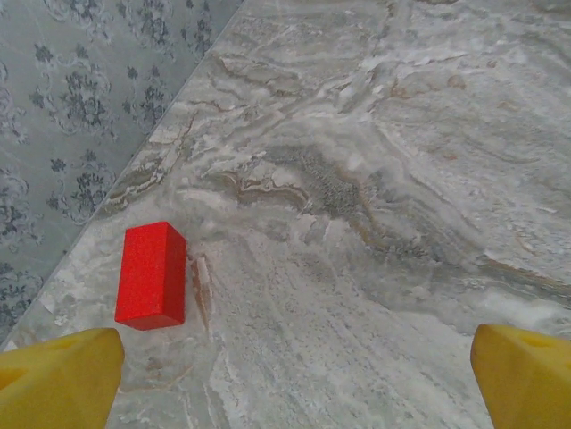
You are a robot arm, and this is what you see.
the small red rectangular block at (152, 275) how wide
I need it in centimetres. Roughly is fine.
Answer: 4 cm
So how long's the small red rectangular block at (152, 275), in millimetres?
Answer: 65 mm
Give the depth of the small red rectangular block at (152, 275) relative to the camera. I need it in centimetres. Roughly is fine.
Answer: 21 cm
